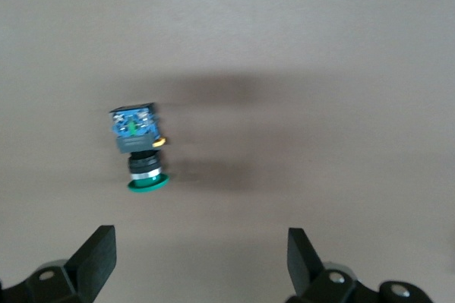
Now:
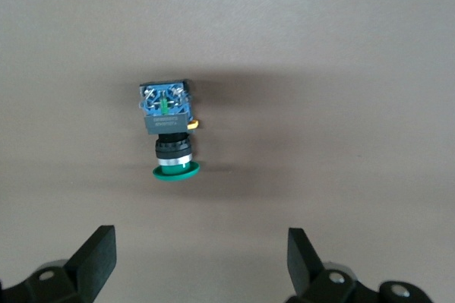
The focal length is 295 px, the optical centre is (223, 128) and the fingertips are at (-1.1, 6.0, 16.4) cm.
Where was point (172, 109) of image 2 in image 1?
[139, 130]
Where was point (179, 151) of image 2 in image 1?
[148, 166]
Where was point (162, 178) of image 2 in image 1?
[136, 190]
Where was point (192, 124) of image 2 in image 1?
[158, 142]
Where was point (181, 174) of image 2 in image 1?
[153, 185]
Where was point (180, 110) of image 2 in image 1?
[146, 131]
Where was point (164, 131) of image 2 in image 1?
[134, 150]
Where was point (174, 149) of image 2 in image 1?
[143, 164]
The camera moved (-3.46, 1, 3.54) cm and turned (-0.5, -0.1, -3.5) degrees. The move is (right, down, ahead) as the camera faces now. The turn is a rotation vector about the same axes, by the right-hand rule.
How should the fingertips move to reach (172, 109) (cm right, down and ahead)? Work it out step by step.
Same point in image 1: (139, 130)
Lens distortion: small
With the camera's turn undone = (139, 130) rotated by (0.5, 0.1, 3.5) degrees = (140, 122)
Disparity in x = 140 − 172 = -32 px
Pixels from centre = 140 − 223 = -83 px
Depth = (focal length × move right − pixels from centre × move ahead) ÷ disparity = (295 × (-3.46) − (-83) × 3.54) ÷ (-32) = (-1020.7 − (-293.82)) ÷ (-32) = -726.88 ÷ (-32) = 22.7 cm
Right of the camera = (x − centre x) × depth ÷ focal length = (172 − 223) × 22.7 ÷ 295 = -3.9 cm
Down from the camera = (y − centre y) × depth ÷ focal length = (109 − 128) × 22.7 ÷ 295 = -1.5 cm
Offset = (right, down, depth) − fingertips = (-3.9, -1.5, 22.7) − (-1.1, 6.0, 16.4) = (-2.8, -7.5, 6.3) cm
Between the fingers? no
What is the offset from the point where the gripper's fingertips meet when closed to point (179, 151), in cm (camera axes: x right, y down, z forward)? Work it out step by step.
Same point in image 1: (148, 166)
Lens distortion: small
With the camera's turn undone = (148, 166) rotated by (0.5, 0.1, 3.5) degrees = (147, 159)
Disparity in x = 147 − 179 = -32 px
Pixels from centre = 147 − 223 = -76 px
Depth = (focal length × move right − pixels from centre × move ahead) ÷ disparity = (295 × (-3.46) − (-76) × 3.54) ÷ (-32) = (-1020.7 − (-269.04)) ÷ (-32) = -751.66 ÷ (-32) = 23.5 cm
Right of the camera = (x − centre x) × depth ÷ focal length = (179 − 223) × 23.5 ÷ 295 = -3.5 cm
Down from the camera = (y − centre y) × depth ÷ focal length = (151 − 128) × 23.5 ÷ 295 = 1.8 cm
Offset = (right, down, depth) − fingertips = (-3.5, 1.8, 23.5) − (-1.1, 6.0, 16.4) = (-2.4, -4.2, 7.1) cm
Between the fingers? no
